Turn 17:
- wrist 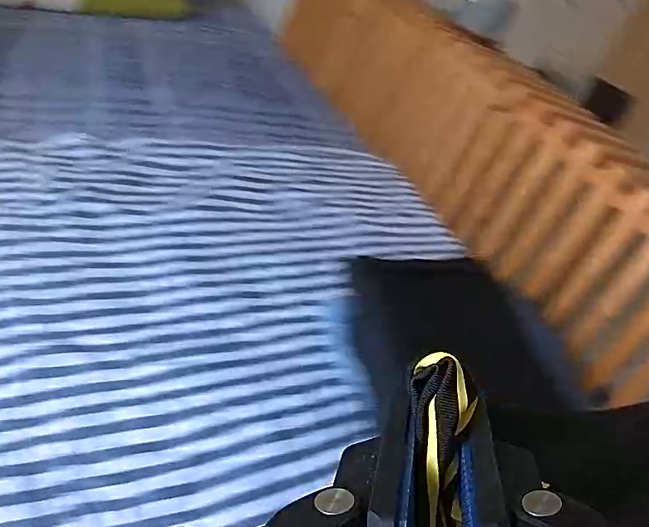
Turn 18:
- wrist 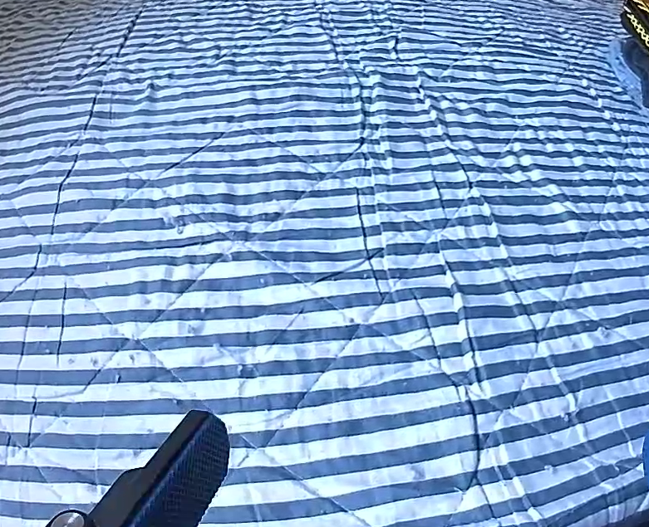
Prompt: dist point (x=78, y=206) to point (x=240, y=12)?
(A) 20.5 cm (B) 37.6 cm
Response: B

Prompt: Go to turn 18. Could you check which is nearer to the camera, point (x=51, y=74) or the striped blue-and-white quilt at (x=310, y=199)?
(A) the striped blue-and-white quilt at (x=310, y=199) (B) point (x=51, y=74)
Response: A

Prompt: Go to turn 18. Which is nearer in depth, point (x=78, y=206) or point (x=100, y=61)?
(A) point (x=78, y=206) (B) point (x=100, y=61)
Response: A

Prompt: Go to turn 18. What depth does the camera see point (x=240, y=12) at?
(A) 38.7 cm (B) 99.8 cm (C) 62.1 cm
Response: C

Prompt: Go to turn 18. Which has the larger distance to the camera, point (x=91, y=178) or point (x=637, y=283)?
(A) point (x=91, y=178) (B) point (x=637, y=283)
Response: A

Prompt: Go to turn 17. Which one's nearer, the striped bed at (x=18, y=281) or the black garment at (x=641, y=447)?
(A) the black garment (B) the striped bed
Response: A

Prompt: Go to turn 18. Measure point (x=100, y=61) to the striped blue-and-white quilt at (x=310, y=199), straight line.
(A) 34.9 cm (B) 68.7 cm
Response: A

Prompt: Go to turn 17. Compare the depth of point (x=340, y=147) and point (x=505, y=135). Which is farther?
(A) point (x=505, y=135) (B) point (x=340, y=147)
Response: B

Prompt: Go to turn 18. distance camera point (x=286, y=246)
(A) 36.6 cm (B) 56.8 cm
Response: A

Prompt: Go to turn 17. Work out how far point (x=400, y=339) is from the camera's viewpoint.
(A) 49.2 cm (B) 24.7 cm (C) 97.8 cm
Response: A

